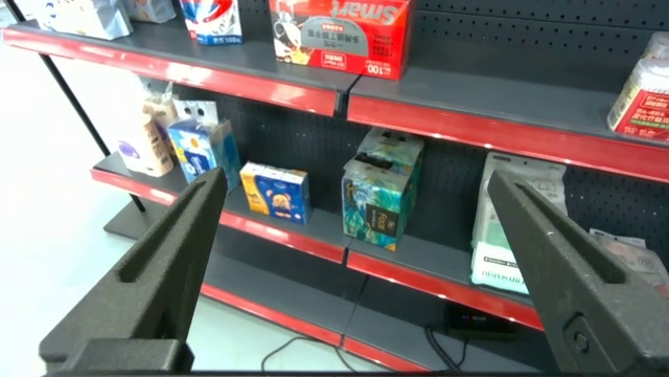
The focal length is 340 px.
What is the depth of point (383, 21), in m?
0.516
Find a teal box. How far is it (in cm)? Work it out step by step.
Position in the image: (205, 146)
Edge pixels: (177, 156), (238, 156)
Apparent size = 238 - 177 = 61 px
True size: about 15.3 cm
Depth = focal length * true size / apparent size = 340 * 15.3 / 61 = 85.3 cm
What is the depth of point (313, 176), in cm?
97.7
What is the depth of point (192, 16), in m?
0.655
